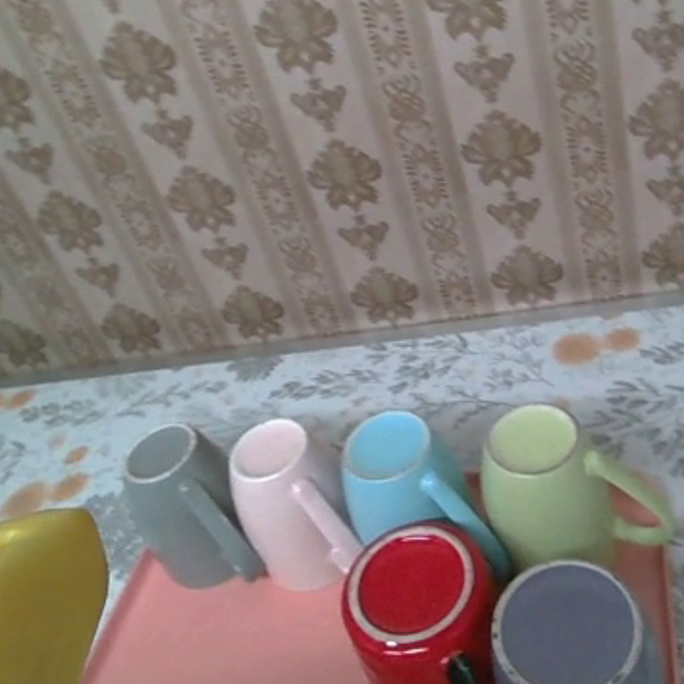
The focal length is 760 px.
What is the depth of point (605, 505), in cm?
45.4
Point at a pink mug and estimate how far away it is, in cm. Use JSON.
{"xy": [286, 474], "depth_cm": 47.0}
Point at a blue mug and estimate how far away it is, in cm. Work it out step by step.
Location: (405, 480)
Edges: (361, 538), (466, 482)
Size in the image = sqrt((466 - 361)**2 + (538 - 482)**2) = 119 px
Real size ~ 7.6 cm
Depth = focal length * real size / size in the image = 760 * 7.6 / 119 = 48.5 cm
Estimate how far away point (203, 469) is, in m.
0.505
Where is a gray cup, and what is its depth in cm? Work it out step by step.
Location: (178, 494)
Edges: (158, 428), (211, 585)
Size in the image = sqrt((211 - 158)**2 + (585 - 428)**2) = 166 px
Real size ~ 11.8 cm
Depth = focal length * real size / size in the image = 760 * 11.8 / 166 = 54.0 cm
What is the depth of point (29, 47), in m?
0.625
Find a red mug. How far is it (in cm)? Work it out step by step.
Location: (419, 590)
Edges: (343, 619), (490, 619)
Size in the image = 490 - 343 = 147 px
Real size ~ 7.8 cm
Depth = focal length * real size / size in the image = 760 * 7.8 / 147 = 40.3 cm
